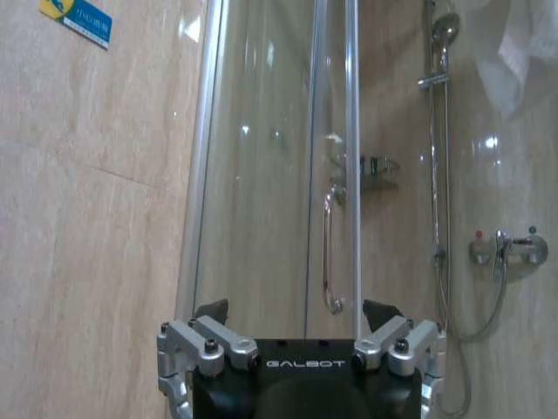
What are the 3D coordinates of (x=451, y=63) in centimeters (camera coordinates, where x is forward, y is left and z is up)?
(112.5, -67.8, 45.0)

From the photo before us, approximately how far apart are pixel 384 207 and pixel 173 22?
3.200 ft

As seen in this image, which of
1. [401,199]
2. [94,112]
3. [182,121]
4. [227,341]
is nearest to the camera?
[227,341]

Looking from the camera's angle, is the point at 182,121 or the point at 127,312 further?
the point at 182,121

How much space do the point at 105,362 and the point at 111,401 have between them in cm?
6.3

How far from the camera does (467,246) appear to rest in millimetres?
1022

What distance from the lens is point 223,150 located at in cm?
79.2

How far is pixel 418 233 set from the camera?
3.756 ft

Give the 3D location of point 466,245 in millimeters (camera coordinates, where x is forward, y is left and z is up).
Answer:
(1025, -675, -87)

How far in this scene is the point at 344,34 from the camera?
1.708ft

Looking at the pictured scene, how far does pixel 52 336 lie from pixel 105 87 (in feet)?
1.311

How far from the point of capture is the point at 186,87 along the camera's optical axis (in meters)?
0.777

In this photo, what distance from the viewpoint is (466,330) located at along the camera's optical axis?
982mm

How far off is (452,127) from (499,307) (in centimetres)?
51.9

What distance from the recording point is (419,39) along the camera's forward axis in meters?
1.236

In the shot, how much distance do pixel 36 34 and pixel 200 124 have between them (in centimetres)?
35.2

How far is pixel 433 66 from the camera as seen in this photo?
1.162m

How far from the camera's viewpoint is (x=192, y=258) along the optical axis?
2.337ft

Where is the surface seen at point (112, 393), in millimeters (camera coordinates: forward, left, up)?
(592, 357, -284)

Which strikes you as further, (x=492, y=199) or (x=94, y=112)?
(x=492, y=199)

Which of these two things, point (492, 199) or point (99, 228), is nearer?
point (99, 228)

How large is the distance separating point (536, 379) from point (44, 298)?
1.276 m

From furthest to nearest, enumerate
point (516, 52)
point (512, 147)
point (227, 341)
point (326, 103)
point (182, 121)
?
1. point (512, 147)
2. point (182, 121)
3. point (326, 103)
4. point (516, 52)
5. point (227, 341)
